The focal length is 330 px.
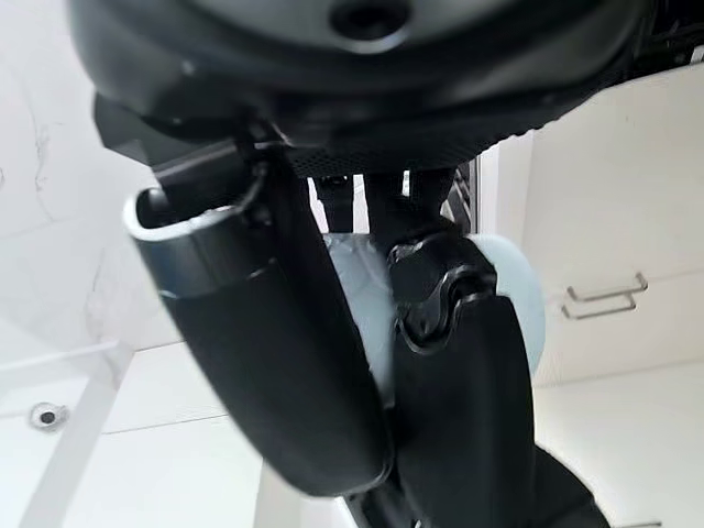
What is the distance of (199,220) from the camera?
0.062 m

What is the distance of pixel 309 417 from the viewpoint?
88mm

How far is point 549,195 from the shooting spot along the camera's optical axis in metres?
0.453

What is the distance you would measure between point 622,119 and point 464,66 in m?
0.479

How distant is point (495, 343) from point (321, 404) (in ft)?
0.156

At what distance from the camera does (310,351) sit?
0.073 metres

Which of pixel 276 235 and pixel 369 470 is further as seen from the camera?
pixel 369 470

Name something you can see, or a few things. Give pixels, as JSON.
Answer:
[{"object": "cup", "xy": [517, 296]}]

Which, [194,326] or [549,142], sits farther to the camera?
[549,142]

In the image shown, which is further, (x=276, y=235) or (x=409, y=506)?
(x=409, y=506)

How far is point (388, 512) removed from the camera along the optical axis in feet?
0.467

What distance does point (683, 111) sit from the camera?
0.385 m

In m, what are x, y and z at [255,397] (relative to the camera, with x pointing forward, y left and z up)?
(0.079, 0.023, -0.029)

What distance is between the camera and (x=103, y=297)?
1180 mm

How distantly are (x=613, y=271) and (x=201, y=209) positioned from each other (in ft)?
2.242

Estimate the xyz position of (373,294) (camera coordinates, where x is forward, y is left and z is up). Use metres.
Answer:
(0.107, -0.007, -0.006)

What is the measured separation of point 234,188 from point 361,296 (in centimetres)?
5.6

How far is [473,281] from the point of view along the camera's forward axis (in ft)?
0.292
